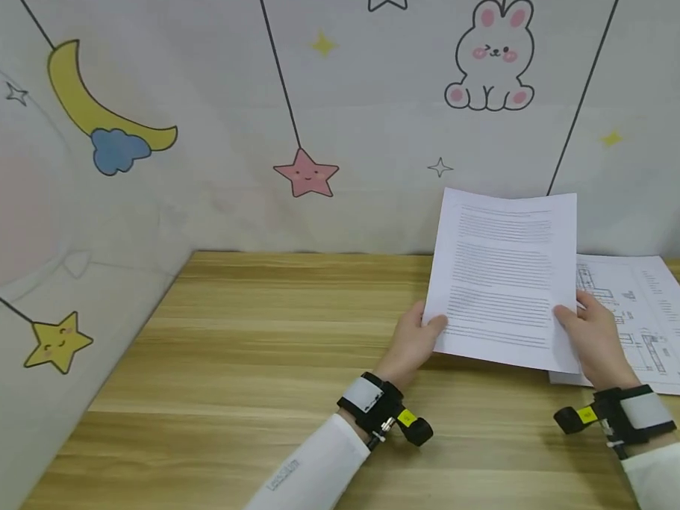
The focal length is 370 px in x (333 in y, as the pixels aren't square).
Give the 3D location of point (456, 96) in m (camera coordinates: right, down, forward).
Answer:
(0.161, -0.245, 0.493)

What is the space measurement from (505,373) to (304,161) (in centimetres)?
46.9

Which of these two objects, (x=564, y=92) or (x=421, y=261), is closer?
(x=564, y=92)

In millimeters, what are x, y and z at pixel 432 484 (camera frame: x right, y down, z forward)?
(107, 295, 411)

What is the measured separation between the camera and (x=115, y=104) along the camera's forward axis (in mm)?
597

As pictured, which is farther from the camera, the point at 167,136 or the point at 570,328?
the point at 167,136

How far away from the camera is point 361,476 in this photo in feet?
1.43

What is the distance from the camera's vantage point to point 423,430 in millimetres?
411

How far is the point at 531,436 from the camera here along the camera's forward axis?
44.0 centimetres

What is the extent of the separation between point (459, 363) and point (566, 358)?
14.4cm

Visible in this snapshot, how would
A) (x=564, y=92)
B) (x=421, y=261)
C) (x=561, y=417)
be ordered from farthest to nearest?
(x=421, y=261), (x=564, y=92), (x=561, y=417)

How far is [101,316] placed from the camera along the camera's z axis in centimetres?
58.8

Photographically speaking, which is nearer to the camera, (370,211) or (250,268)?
(370,211)

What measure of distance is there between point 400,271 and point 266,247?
11.09 inches

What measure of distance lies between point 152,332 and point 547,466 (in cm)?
61.6

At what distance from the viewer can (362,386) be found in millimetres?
414

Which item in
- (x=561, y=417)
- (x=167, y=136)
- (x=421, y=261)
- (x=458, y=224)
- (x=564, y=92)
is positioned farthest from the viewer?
(x=421, y=261)

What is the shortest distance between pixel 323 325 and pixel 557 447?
0.38m

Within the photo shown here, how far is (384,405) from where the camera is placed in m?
0.41

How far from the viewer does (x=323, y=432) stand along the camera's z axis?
39.2cm

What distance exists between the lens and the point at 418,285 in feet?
2.14

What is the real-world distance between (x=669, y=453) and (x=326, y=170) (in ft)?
1.90

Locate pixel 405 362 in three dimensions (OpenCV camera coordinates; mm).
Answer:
(79, 145, 436)
